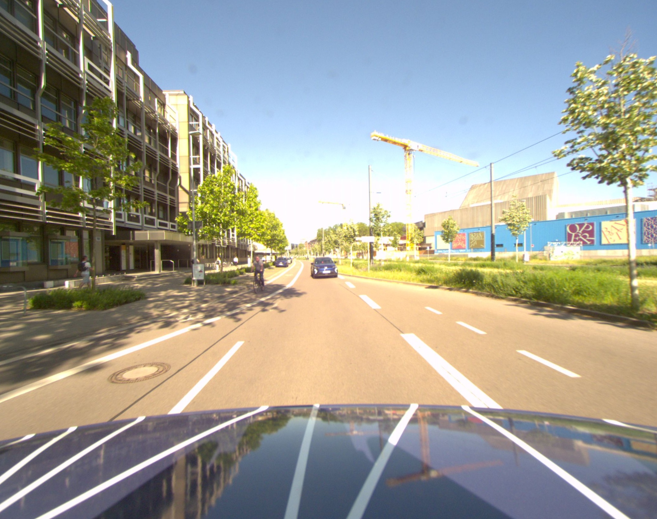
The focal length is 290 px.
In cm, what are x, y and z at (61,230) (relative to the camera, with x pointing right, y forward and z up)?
(-1572, 1637, 171)

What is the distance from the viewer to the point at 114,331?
7.35 metres

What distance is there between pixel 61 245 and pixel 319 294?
1550 cm

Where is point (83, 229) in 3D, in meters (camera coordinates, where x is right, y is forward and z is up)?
(-15.60, 17.76, 1.88)

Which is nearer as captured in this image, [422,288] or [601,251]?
[422,288]

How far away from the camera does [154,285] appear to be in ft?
56.7

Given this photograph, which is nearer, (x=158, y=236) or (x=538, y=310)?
(x=538, y=310)

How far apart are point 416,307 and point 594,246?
69802mm

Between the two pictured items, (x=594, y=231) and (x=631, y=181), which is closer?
(x=631, y=181)

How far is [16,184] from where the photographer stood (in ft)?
44.8

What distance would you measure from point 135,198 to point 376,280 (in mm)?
24523

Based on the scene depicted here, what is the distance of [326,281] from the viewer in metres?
20.0

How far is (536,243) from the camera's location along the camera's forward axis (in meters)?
67.6

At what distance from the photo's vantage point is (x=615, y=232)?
185 ft

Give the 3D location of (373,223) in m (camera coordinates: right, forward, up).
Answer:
(3.71, 24.95, 3.09)

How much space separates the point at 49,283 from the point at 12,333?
11.0 meters

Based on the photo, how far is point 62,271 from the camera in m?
16.3

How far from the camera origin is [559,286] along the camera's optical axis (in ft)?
29.0

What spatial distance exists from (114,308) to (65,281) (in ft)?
32.0

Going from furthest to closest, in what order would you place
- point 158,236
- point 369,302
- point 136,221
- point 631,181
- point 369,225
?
point 136,221 → point 369,225 → point 158,236 → point 369,302 → point 631,181

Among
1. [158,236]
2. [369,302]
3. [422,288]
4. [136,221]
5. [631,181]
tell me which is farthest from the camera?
[136,221]

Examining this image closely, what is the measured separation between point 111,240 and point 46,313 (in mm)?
14756

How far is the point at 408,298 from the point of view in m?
11.1
